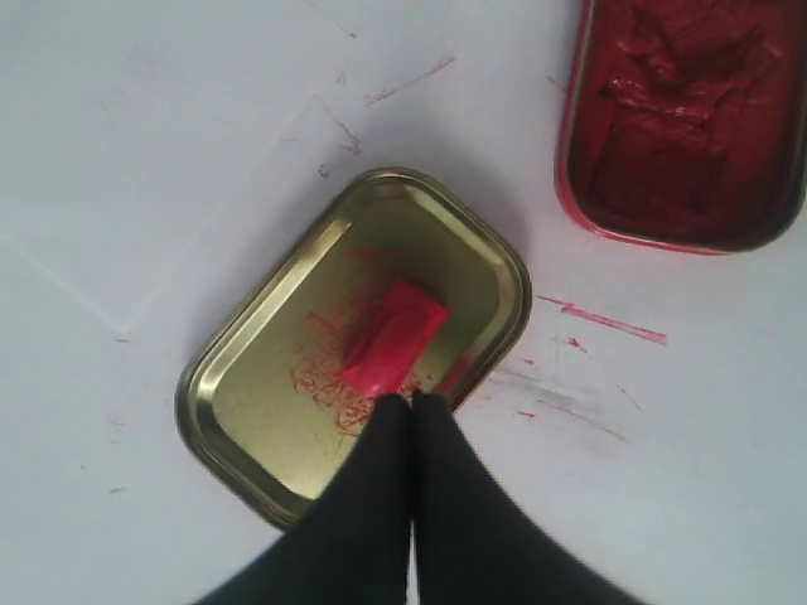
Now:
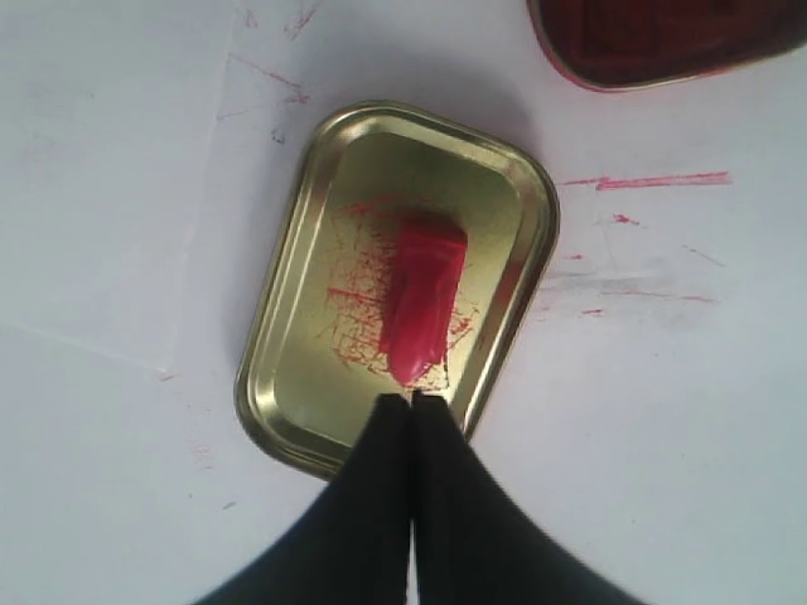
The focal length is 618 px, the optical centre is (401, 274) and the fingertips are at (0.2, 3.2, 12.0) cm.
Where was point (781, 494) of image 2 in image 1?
out of view
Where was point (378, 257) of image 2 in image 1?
[364, 301]
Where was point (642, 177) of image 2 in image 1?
[600, 314]
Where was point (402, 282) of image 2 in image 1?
[385, 319]
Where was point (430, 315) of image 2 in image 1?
[401, 356]
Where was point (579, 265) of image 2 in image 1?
[528, 369]
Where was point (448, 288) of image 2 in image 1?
[420, 341]
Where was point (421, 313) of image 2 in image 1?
[395, 350]
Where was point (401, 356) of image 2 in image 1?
[367, 379]
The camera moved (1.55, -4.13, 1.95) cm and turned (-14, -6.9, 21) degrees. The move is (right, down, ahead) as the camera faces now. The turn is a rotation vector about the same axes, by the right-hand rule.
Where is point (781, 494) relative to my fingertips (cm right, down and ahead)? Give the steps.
Match in image 1: out of view, so can't triangulate
Depth by eye: about 22.2 cm
Right of the camera: about 13.5 cm
Down from the camera: about 7.8 cm
Offset = (right, down, depth) - fingertips = (13.5, 7.8, 22.2) - (0.2, 3.2, 12.0) = (13.3, 4.6, 10.2) cm
Is that point where the fingertips would close? no
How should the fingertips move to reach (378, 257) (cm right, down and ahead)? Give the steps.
Match in image 1: (364, 301)
Lens distortion: small
Corrected for the turn = (364, 301) rotated by (14, 6.9, -21) degrees = (422, 150)
Disparity in y = 150 - 257 = -107 px
Pixels from centre = 150 - 274 = -124 px
Depth = (focal length * move down - pixels from centre * move ahead) / disparity = (618 * (-4.13) - (-124) * 1.95) / (-107) = (-2552.34 - (-241.8)) / (-107) = -2310.54 / (-107) = 21.6 cm
Right of the camera = (x - centre x) * depth / focal length = (378 - 401) * 21.6 / 618 = -0.8 cm
Down from the camera = (y - centre y) * depth / focal length = (257 - 274) * 21.6 / 618 = -0.6 cm
Offset = (right, down, depth) - fingertips = (-0.8, -0.6, 21.6) - (0.2, 3.2, 12.0) = (-1.0, -3.8, 9.6) cm
Is that point where the fingertips would close? no
